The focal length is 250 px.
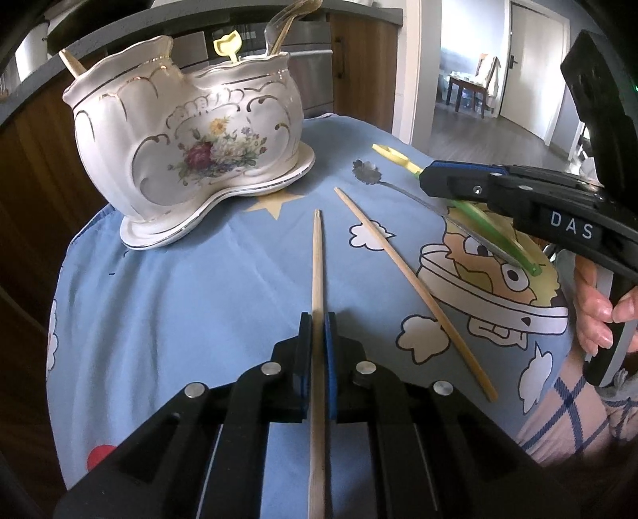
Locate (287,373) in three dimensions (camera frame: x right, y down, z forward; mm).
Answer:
(-10, 39, 79)

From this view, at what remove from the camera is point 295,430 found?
0.307 feet

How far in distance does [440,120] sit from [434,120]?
2.68 inches

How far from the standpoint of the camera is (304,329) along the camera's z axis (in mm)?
105

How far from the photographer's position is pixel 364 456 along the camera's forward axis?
0.08 m

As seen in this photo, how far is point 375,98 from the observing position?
815 mm

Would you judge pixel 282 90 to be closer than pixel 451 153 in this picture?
Yes

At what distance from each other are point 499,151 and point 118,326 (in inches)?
94.26

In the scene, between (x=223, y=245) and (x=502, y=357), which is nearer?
(x=502, y=357)

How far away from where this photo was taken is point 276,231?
176 mm

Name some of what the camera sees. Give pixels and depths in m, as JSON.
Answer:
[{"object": "white ceramic holder", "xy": [191, 148], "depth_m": 0.131}, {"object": "blue cloth", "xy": [179, 300], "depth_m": 0.141}, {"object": "thin wooden chopstick", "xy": [317, 264], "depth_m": 0.153}]

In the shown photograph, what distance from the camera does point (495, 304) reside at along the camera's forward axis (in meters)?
0.13

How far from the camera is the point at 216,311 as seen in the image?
136 mm

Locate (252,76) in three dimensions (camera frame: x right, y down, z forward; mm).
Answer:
(-40, -117, 119)

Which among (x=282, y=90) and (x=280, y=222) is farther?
(x=280, y=222)

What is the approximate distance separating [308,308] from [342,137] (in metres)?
0.22

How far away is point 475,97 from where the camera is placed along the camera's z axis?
2.01 metres

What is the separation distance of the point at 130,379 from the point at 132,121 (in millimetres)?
150
